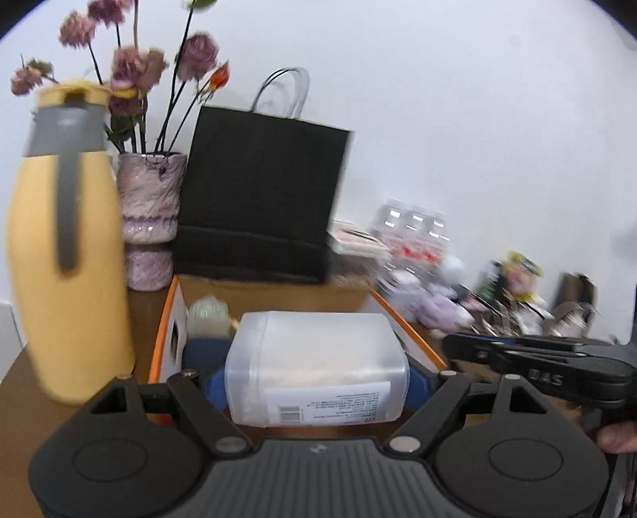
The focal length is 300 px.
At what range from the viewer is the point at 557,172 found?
678 millimetres

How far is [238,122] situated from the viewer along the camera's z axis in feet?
1.277

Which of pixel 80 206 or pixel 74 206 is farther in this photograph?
pixel 80 206

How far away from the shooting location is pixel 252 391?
0.376 feet

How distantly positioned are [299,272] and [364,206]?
0.703 feet

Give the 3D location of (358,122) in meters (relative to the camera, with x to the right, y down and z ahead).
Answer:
(0.076, -0.326, 0.517)

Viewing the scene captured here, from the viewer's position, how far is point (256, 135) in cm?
40.4

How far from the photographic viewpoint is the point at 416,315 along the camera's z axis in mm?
588

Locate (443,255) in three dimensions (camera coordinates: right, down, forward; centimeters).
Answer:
(30.2, -7.9, 68.0)

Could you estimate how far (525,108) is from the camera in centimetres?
56.0

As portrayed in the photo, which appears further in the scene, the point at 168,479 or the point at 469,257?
the point at 469,257

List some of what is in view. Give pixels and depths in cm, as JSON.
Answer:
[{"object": "flower vase", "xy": [149, 223], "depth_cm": 40.3}, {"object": "black paper bag", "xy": [263, 195], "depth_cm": 44.4}, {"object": "yellow thermos jug", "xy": [68, 255], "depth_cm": 16.2}, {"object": "translucent white plastic box", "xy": [317, 371], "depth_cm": 11.7}, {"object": "red cardboard box", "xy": [167, 351], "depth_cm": 27.6}]

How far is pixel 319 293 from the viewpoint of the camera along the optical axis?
1.577 feet

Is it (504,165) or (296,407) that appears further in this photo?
(504,165)

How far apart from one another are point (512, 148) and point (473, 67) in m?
0.248

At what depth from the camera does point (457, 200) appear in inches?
25.30

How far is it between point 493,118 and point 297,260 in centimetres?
60.9

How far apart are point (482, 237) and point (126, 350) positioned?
815 mm
